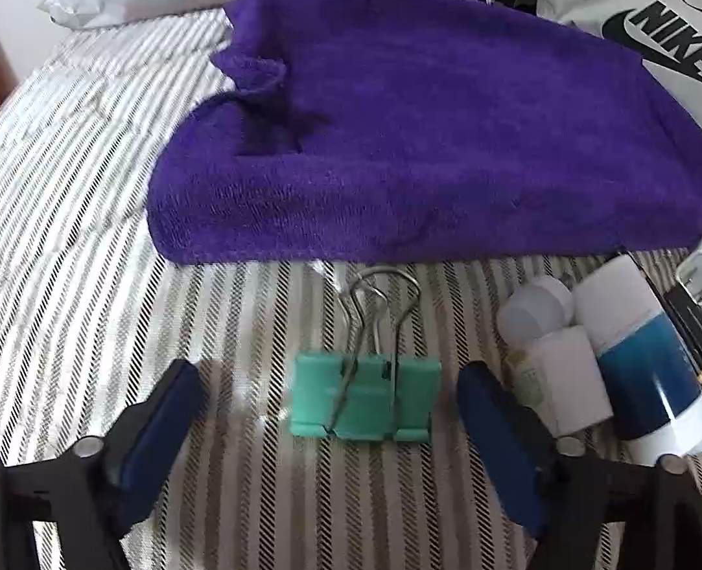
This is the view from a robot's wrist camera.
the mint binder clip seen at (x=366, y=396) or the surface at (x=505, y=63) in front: mint binder clip seen at (x=366, y=396)
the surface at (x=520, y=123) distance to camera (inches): 8.0
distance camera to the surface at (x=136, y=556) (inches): 3.3
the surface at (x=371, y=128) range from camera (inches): 7.1
